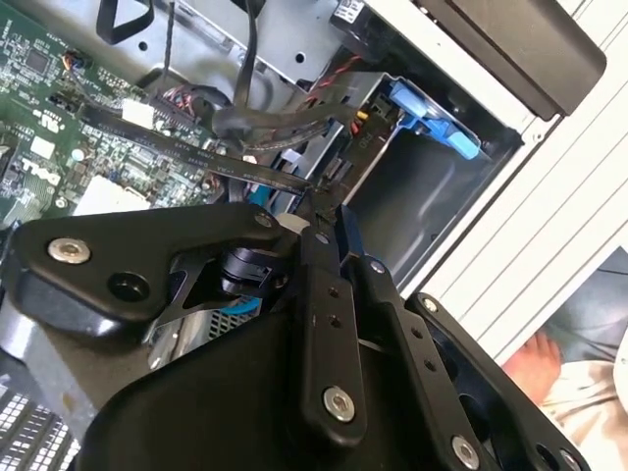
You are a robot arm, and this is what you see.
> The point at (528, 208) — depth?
14.9 inches
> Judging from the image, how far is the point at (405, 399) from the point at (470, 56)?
5.2 inches
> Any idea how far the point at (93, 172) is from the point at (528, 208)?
15.2 inches
